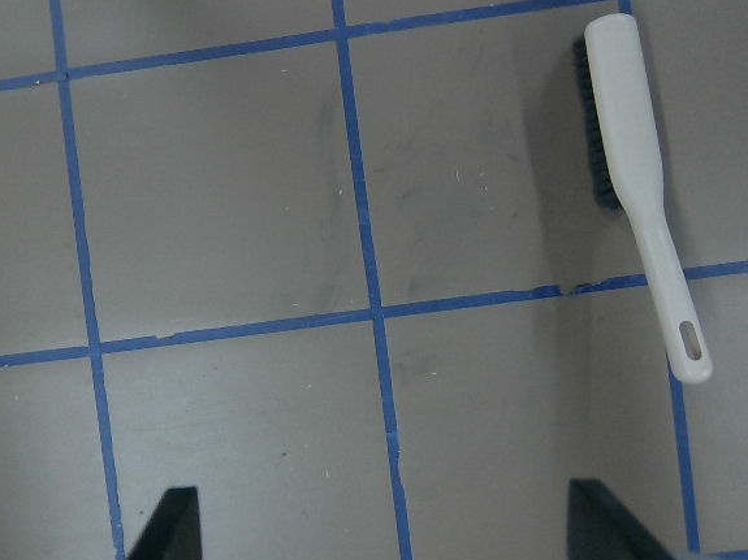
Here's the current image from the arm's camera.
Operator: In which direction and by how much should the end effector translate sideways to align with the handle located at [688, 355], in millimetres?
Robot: Right 231mm.
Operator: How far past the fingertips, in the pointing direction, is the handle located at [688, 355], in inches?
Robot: 10.2in.
